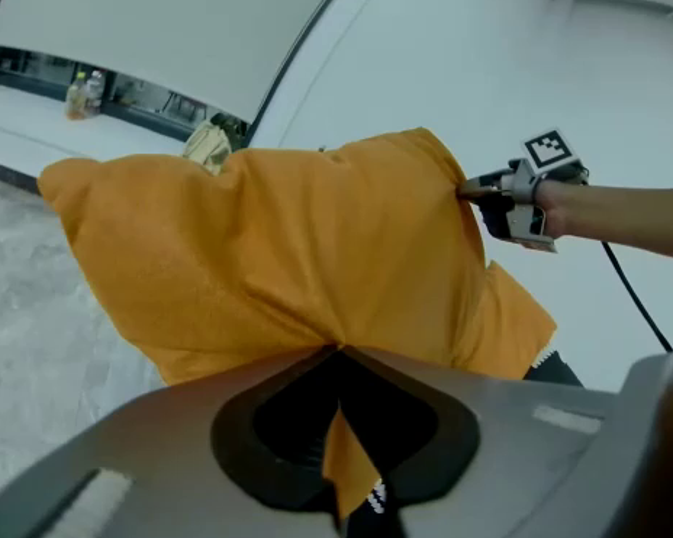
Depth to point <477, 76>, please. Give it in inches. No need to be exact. Point <477, 76> has a depth from the camera of 30 in.
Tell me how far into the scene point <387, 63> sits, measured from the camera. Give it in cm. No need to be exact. The z-distance from the camera to point <387, 63> is 68 cm.
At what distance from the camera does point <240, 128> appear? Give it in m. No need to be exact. The z-distance from the camera to point <240, 128> is 1.00 m.
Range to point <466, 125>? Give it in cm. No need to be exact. The distance from the camera to point <466, 125> is 96 cm.
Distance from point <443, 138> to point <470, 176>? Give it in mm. From point <470, 176> to point <443, 138> it is 279 mm.
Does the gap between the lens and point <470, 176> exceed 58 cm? yes
